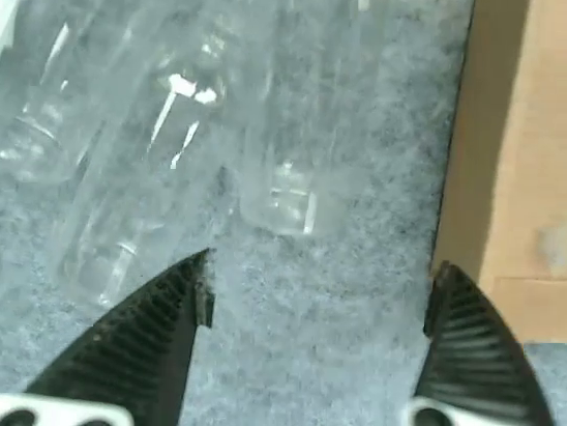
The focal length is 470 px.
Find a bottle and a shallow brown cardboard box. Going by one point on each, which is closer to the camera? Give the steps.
Bottle: pixel (302, 146), depth ≈ 18.7 cm
Shallow brown cardboard box: pixel (512, 143), depth ≈ 14.4 cm
Compare the depths: 14.4 < 18.7
Closer to the camera: shallow brown cardboard box
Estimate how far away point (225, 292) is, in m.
0.209
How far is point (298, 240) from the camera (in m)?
0.201
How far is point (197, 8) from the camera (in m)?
0.171
